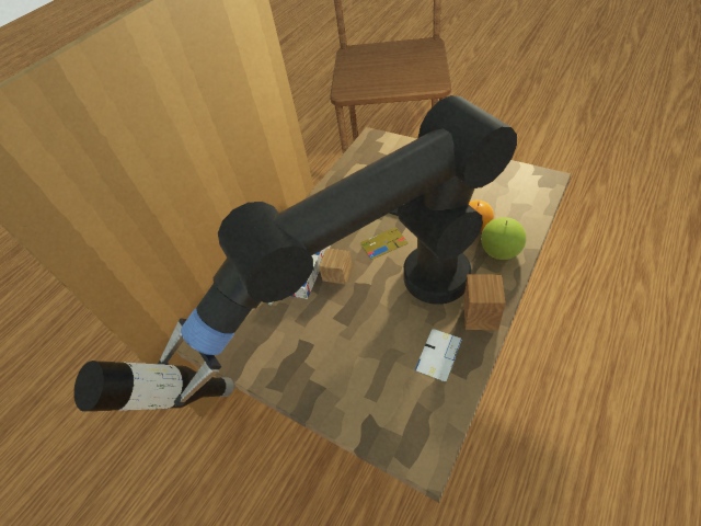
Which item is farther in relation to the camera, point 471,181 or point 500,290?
point 500,290

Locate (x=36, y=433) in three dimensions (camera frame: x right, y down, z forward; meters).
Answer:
(-1.009, 0.548, 1.444)

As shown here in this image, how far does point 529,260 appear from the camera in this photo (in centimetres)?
86.4

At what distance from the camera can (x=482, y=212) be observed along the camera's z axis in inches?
34.60

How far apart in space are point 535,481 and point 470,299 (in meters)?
0.75

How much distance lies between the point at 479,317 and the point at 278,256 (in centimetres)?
37.5

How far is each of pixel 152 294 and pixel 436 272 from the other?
2.234 ft

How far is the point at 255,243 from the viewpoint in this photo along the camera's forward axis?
1.825ft

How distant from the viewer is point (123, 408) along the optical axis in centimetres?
56.7

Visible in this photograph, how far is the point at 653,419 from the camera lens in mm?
1246

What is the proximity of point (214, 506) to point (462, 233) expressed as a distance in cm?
105.3

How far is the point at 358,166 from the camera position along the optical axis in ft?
3.63

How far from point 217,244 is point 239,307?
656mm

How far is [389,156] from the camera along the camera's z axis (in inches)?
24.33

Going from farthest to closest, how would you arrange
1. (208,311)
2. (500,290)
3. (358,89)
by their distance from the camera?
(358,89) → (500,290) → (208,311)

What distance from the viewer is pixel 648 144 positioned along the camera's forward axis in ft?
6.40

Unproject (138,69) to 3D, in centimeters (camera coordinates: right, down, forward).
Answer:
(-40.3, -36.8, 85.4)

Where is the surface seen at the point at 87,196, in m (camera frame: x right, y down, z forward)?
(-0.496, -0.125, 0.846)

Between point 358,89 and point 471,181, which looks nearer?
point 471,181

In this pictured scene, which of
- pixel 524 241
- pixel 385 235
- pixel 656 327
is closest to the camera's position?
pixel 524 241

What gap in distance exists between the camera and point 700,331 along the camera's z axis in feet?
4.56

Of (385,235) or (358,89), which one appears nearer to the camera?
(385,235)

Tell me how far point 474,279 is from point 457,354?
12.9 centimetres
